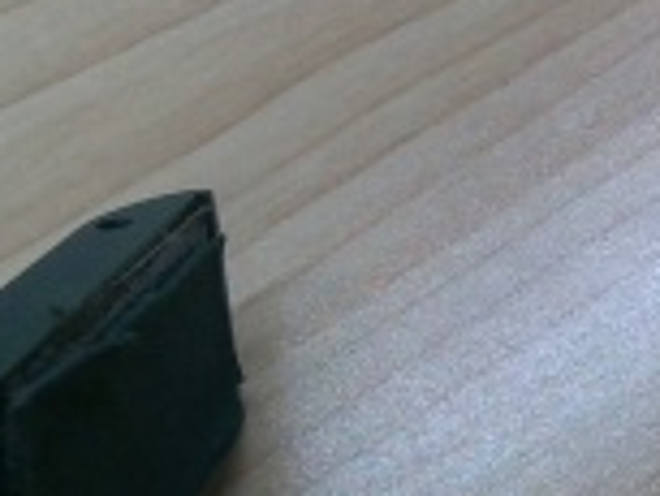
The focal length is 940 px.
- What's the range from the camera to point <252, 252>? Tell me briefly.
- Seen from the camera, point <252, 252> lies at a depth of 0.113 meters.
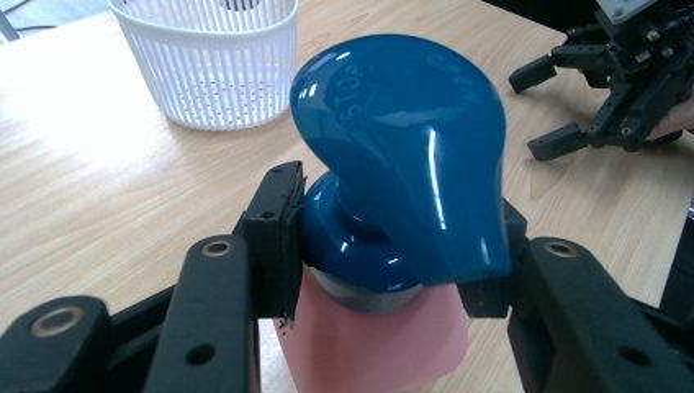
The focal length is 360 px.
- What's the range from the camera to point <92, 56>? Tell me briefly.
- Seen from the camera, point <92, 56> lies at a depth of 0.364 meters.
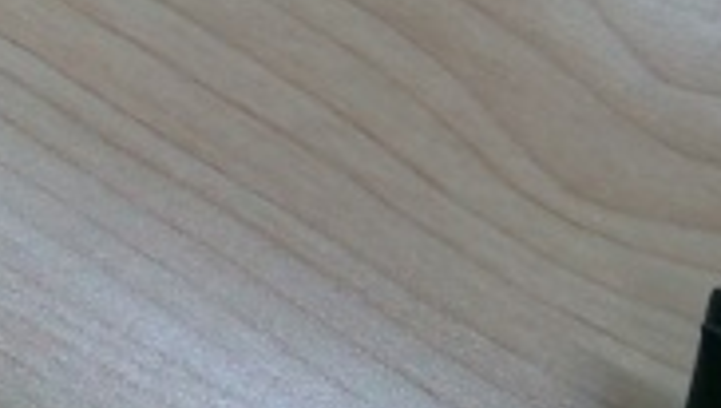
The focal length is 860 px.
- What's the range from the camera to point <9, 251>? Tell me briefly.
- Seen from the camera, point <9, 251> lies at a depth of 0.104 meters.
